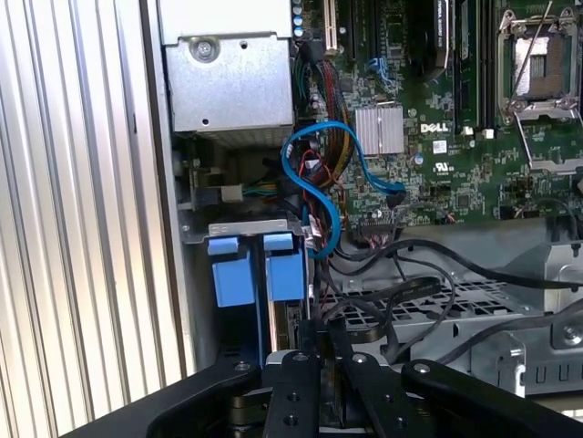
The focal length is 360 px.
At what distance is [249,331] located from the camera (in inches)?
12.66

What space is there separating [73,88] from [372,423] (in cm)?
38.1

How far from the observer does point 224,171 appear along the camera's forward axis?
0.943 feet

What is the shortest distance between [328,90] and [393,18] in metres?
0.13

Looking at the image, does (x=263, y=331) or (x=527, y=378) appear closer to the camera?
(x=263, y=331)

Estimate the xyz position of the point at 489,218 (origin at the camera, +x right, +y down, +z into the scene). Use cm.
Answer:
(19.8, -0.5, 35.7)

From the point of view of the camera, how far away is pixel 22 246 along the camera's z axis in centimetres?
34.9

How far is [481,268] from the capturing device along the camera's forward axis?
0.34 meters

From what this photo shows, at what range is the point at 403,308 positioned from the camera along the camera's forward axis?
0.31m

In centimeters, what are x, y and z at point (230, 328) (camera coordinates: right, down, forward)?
(-5.5, 9.4, 32.4)

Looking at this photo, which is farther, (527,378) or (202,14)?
(527,378)

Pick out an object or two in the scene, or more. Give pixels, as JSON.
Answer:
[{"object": "perforated drive cage", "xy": [455, 306]}, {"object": "blue data cable", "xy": [316, 192]}]

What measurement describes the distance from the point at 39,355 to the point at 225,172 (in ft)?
0.91

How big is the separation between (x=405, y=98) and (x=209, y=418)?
320 millimetres

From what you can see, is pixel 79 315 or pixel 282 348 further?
pixel 79 315

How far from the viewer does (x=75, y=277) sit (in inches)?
13.98

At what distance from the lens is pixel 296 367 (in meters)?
0.10

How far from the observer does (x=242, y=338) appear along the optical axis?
0.31 metres
